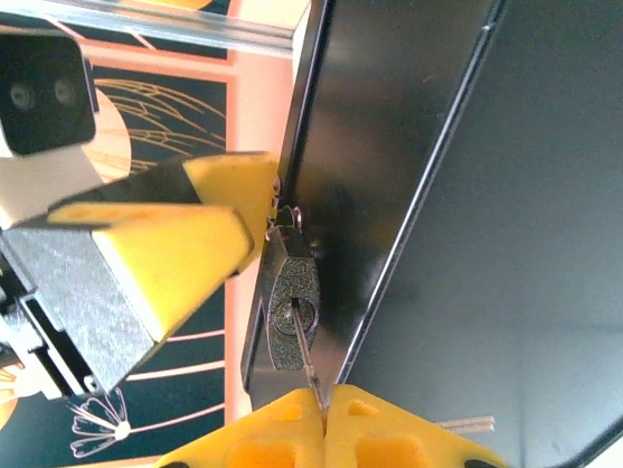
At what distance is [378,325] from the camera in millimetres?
103

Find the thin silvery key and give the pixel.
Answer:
[308, 363]

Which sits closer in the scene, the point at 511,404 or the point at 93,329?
the point at 93,329

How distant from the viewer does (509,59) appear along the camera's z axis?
0.230 ft

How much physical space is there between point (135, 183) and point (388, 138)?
13.8cm

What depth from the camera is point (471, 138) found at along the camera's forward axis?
0.254 feet

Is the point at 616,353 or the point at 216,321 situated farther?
the point at 216,321

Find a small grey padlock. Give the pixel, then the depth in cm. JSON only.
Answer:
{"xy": [286, 314], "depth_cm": 11.9}

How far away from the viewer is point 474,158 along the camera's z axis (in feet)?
0.263

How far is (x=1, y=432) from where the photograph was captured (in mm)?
646

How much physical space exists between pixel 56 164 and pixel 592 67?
18.2 centimetres

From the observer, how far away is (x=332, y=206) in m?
0.116

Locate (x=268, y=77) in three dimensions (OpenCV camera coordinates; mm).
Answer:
(-81, -298, 853)

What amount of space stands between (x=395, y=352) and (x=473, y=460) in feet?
0.167

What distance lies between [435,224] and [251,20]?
84.1 centimetres

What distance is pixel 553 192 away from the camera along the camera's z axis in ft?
0.298

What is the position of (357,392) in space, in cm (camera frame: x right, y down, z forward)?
(0.9, 3.1, 8.6)

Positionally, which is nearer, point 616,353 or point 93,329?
point 93,329

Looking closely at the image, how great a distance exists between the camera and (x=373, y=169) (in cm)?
9.6
